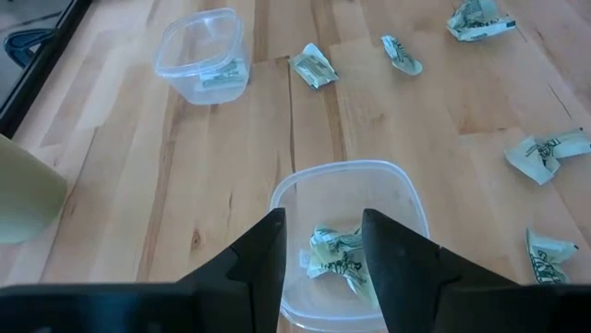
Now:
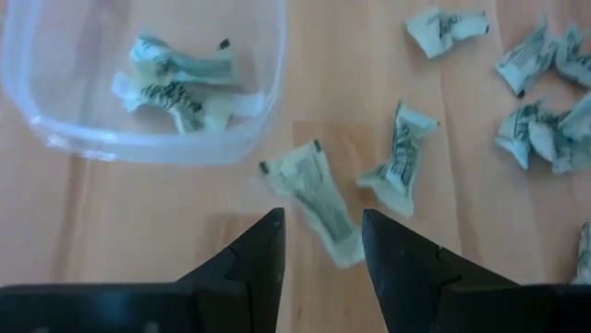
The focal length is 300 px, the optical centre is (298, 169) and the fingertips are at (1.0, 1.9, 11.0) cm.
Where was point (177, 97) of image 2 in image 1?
[345, 263]
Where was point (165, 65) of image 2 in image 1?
[336, 245]
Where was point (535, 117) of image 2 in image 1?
out of view
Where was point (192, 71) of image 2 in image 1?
[353, 244]
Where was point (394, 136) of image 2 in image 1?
[533, 264]
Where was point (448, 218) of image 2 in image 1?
out of view
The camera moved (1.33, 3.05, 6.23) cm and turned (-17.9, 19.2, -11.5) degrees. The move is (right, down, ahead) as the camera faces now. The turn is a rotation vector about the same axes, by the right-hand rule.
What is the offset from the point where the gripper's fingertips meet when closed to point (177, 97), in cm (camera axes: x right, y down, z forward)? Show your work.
Match in image 1: (345, 263)
Lens distortion: small
Without the rotation = (345, 263) rotated by (17.9, -19.2, 11.5) degrees = (234, 164)
Shift in y = 164 - 97 = 67 px
Pixels from centre = 164 - 169 = -5 px
Depth = (focal length · move down - pixels from centre · move ahead) / shift = (300 · 3.05 - (-5) · 6.23) / 67 = (915 - (-31.15)) / 67 = 946.15 / 67 = 14.1 cm
Right of the camera = (x - centre x) · depth / focal length = (177 - 298) · 14.1 / 300 = -5.7 cm
Down from the camera = (y - centre y) · depth / focal length = (97 - 169) · 14.1 / 300 = -3.4 cm
From the fingertips = (right, down, depth) - fingertips = (-5.7, -3.4, 14.1) - (1.0, 1.9, 11.0) = (-6.7, -5.3, 3.1) cm
Is that point where the fingertips would close? no
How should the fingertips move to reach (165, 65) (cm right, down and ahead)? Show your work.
Match in image 1: (336, 245)
Lens distortion: small
Without the rotation = (336, 245) rotated by (17.9, -19.2, 11.5) degrees = (228, 146)
Shift in y = 146 - 65 = 81 px
Pixels from centre = 146 - 169 = -23 px
Depth = (focal length · move down - pixels from centre · move ahead) / shift = (300 · 3.05 - (-23) · 6.23) / 81 = (915 - (-143.29)) / 81 = 1058.29 / 81 = 13.1 cm
Right of the camera = (x - centre x) · depth / focal length = (165 - 298) · 13.1 / 300 = -5.8 cm
Down from the camera = (y - centre y) · depth / focal length = (65 - 169) · 13.1 / 300 = -4.5 cm
From the fingertips = (right, down, depth) - fingertips = (-5.8, -4.5, 13.1) - (1.0, 1.9, 11.0) = (-6.8, -6.4, 2.1) cm
Is that point where the fingertips would close? no
